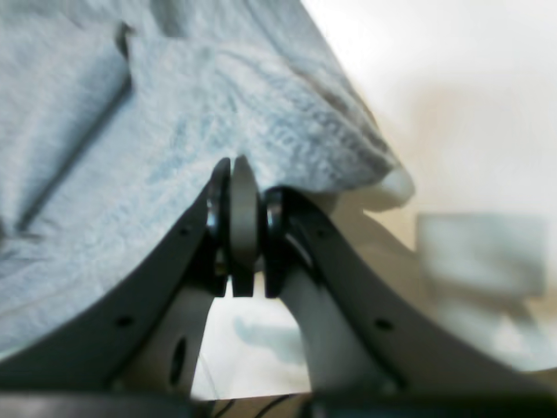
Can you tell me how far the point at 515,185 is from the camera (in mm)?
138

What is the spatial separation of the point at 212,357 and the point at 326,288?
16.0 cm

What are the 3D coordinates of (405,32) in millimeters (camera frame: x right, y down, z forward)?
(52, -73, 135)

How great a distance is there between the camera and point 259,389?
19.2 cm

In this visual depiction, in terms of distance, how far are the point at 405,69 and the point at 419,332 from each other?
0.384 ft

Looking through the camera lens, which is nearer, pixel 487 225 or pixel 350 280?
pixel 350 280

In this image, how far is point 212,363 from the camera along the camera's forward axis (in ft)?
0.652

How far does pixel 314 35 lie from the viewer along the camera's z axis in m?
0.140

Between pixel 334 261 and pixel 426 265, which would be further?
pixel 426 265

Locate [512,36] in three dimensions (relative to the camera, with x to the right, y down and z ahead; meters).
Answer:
(0.088, -0.065, 0.126)

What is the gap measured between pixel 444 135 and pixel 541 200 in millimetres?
46

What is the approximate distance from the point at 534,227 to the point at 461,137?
0.047m

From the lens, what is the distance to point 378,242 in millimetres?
157

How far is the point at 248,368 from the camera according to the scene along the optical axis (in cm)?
19.1

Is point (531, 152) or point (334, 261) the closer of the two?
point (334, 261)

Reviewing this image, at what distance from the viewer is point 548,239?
0.139 metres

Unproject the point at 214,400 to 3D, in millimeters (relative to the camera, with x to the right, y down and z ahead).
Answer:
(-41, 124, 202)

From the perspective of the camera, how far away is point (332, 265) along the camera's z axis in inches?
2.90

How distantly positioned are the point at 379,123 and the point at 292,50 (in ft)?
0.163

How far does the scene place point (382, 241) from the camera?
0.156 m
